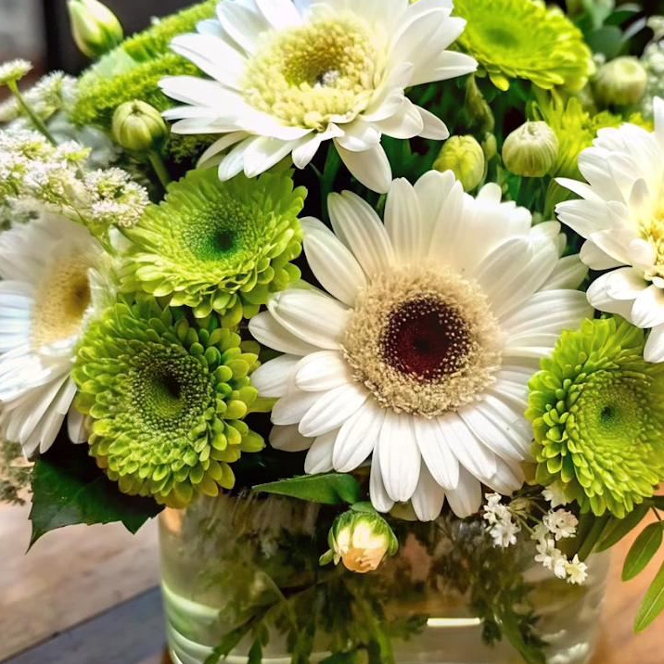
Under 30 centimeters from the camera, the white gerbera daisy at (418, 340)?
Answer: no
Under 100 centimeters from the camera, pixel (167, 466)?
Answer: yes
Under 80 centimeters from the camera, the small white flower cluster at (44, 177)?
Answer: yes
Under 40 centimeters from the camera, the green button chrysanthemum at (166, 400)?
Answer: no
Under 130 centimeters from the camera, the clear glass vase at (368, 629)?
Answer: yes
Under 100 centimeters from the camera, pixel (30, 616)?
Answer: yes
